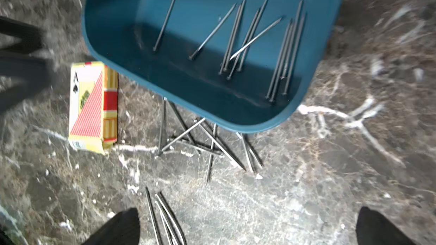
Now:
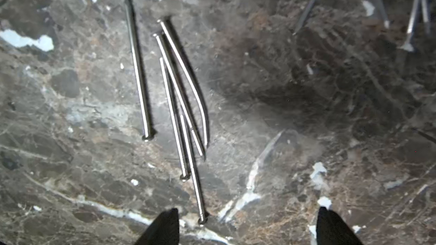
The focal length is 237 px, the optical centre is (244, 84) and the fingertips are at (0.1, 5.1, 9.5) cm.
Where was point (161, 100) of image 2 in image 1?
[164, 233]
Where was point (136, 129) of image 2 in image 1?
out of view
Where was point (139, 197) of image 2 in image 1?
out of view
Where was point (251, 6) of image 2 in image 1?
[188, 177]
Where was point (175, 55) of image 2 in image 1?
[164, 208]
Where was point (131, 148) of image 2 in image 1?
out of view
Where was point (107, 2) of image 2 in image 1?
[140, 191]
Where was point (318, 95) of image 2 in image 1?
[229, 214]
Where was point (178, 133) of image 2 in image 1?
out of view
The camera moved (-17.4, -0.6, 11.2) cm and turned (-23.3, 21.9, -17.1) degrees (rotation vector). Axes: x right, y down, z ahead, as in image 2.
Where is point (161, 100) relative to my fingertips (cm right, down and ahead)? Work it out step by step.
Same point in image 1: (164, 233)
Lens distortion: small
Corrected for the turn = (164, 233) rotated by (23.3, -21.9, 17.1) degrees = (31, 96)
Disparity in x = 31 - 161 = -130 px
Pixels from centre = 31 - 244 = -213 px
Depth = (focal length * move right - pixels from centre * move ahead) / disparity = (237 * (-17.4) - (-213) * 11.2) / (-130) = (-4123.8 - (-2385.6)) / (-130) = -1738.2 / (-130) = 13.4 cm
Right of the camera = (x - centre x) * depth / focal length = (161 - 244) * 13.4 / 237 = -4.7 cm
Down from the camera = (y - centre y) * depth / focal length = (100 - 84) * 13.4 / 237 = 0.9 cm
Offset = (right, down, depth) - fingertips = (-4.7, 0.9, 13.4) - (0.1, 5.1, 9.5) = (-4.8, -4.2, 3.9) cm
Between the fingers? no
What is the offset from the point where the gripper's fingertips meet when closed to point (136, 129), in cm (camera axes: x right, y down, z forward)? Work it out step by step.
Same point in image 1: out of view, so can't triangulate
Depth ~ 14.1 cm
Right of the camera ~ -6.4 cm
Down from the camera ~ 2.5 cm
Offset = (right, down, depth) - fingertips = (-6.4, 2.5, 14.1) - (0.1, 5.1, 9.5) = (-6.5, -2.6, 4.6) cm
Between the fingers? no
